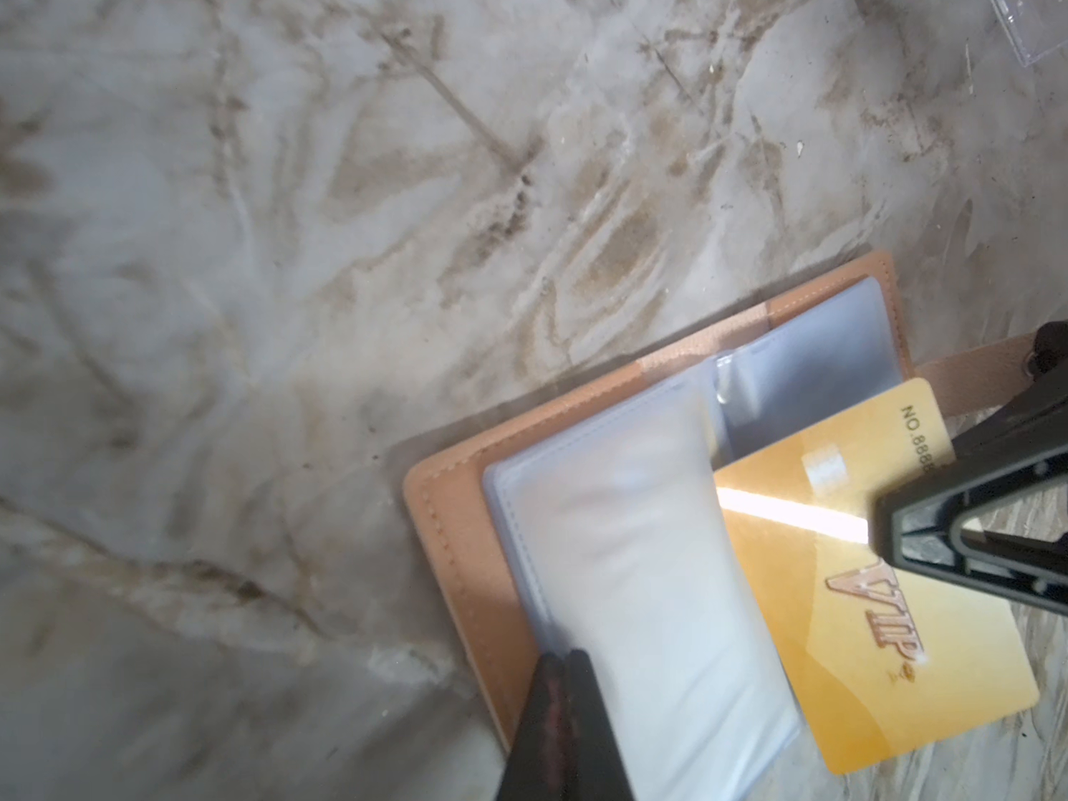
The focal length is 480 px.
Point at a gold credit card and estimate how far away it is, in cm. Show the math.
Position in the image: (902, 650)
Endpoints: (816, 424), (931, 741)
Size in pixels = √((931 - 816)² + (741 - 424)²) = 337 px
Actual size ≈ 8.4 cm
Distance from the camera = focal length × actual size / size in pixels = 480 × 8.4 / 337 = 12.0 cm
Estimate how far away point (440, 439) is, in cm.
9.4
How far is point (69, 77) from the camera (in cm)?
7.0
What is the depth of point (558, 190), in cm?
10.5
